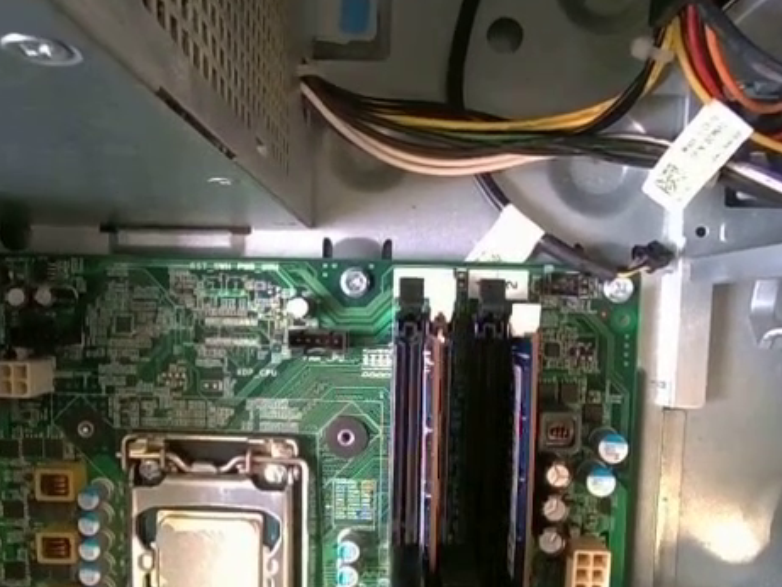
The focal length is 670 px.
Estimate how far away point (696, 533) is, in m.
0.206
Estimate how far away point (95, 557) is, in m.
0.187
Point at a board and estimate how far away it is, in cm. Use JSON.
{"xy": [160, 346], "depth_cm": 18.9}
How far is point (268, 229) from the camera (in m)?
0.192
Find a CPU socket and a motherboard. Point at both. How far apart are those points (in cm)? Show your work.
CPU socket: pixel (219, 504), depth ≈ 18.8 cm
Motherboard: pixel (107, 458), depth ≈ 19.2 cm
Gap in the image plane ≈ 3.5 cm
Depth gap = 19.2 - 18.8 = 0.4 cm
Total distance = √(gap in the image plane² + depth gap²) = √(3.5² + 0.4²) = 3.5 cm
